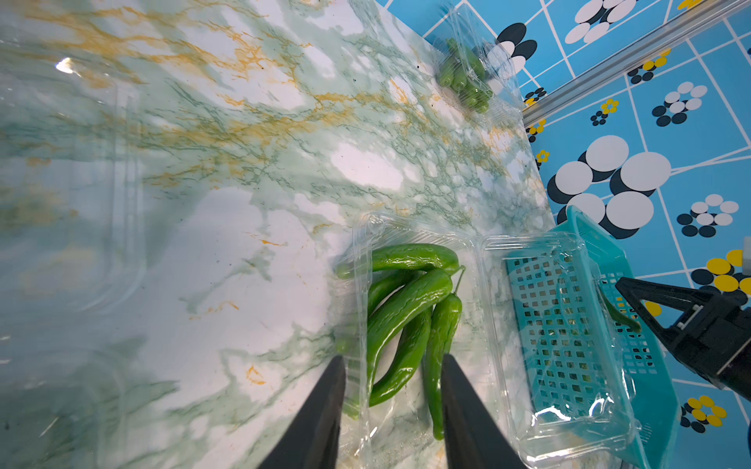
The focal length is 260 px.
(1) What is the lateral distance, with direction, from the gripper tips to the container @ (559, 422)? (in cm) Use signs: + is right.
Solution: 19.4
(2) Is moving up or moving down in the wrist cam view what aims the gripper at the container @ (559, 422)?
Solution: down
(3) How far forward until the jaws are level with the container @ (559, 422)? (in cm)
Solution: 10.7
